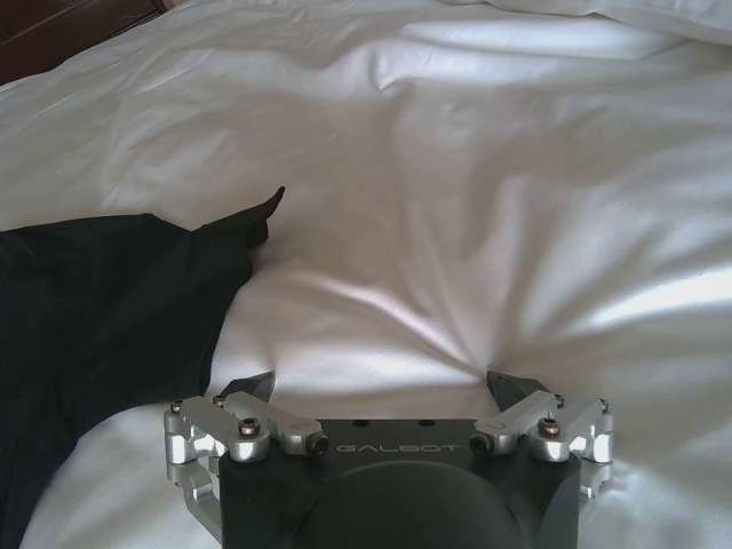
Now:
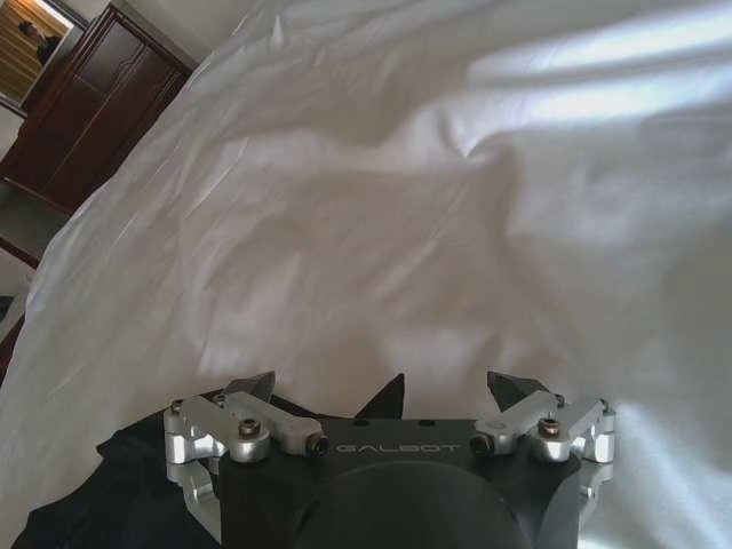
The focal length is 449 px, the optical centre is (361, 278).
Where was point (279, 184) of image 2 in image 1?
[228, 88]
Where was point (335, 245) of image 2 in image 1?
[260, 131]
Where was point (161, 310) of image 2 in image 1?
[76, 163]
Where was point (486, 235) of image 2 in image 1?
[375, 134]
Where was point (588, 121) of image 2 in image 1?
[467, 79]
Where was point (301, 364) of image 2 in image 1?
[199, 203]
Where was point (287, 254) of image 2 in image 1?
[216, 132]
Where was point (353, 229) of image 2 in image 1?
[279, 123]
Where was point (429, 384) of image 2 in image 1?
[297, 214]
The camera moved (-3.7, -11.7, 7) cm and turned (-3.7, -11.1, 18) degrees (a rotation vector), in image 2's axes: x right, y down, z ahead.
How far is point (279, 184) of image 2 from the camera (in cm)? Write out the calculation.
Same point in image 1: (228, 88)
Lens distortion: small
With the camera's turn undone = (228, 88) rotated by (3.7, 11.1, -18) degrees = (260, 100)
Parallax in y = 100 - 184 = -84 px
Pixels from centre = 100 - 278 = -178 px
Depth = (focal length * move down - pixels from centre * move ahead) / parallax = (449 * (-11.7) - (-178) * 7) / (-84) = (-5253.3 - (-1246)) / (-84) = -4007.3 / (-84) = 47.7 cm
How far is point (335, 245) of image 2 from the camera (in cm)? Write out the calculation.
Same point in image 1: (260, 131)
Lens distortion: small
With the camera's turn undone = (260, 131) rotated by (3.7, 11.1, -18) degrees = (302, 129)
Parallax in y = 129 - 245 = -116 px
Pixels from centre = 129 - 278 = -149 px
Depth = (focal length * move down - pixels from centre * move ahead) / parallax = (449 * (-11.7) - (-149) * 7) / (-116) = (-5253.3 - (-1043)) / (-116) = -4210.3 / (-116) = 36.3 cm
